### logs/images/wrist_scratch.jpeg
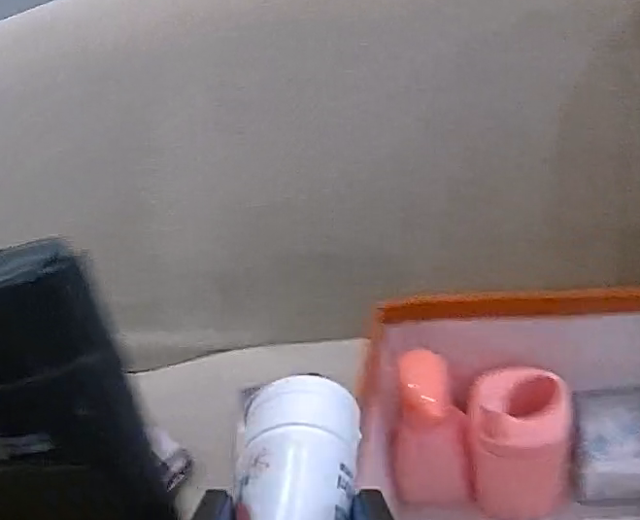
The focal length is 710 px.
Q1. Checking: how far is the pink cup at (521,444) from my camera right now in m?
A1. 0.34 m

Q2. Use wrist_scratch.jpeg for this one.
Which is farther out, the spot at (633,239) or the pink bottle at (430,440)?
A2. the spot at (633,239)

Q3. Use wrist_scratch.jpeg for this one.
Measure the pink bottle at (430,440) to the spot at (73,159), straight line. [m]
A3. 0.40 m

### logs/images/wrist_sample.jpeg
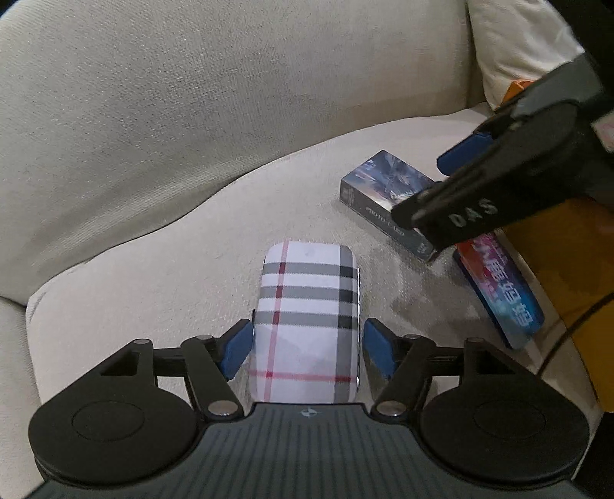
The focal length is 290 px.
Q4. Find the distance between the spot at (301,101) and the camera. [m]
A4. 0.25 m

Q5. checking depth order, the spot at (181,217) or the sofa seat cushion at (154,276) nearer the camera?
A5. the sofa seat cushion at (154,276)

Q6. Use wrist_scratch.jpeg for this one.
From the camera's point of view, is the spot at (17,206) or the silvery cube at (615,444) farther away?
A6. the spot at (17,206)

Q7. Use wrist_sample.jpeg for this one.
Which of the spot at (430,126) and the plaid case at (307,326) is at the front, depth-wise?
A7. the plaid case at (307,326)

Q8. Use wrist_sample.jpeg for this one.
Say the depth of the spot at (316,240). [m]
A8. 0.21 m

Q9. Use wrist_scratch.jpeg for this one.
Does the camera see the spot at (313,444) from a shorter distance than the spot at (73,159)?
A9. yes

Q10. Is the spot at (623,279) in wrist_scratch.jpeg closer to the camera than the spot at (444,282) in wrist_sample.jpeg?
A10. no

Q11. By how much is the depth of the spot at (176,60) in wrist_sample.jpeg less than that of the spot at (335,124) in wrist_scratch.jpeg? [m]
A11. 0.37 m

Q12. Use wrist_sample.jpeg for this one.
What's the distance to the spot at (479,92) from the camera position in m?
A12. 0.35 m

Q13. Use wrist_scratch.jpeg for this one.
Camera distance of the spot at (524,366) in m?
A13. 0.38 m

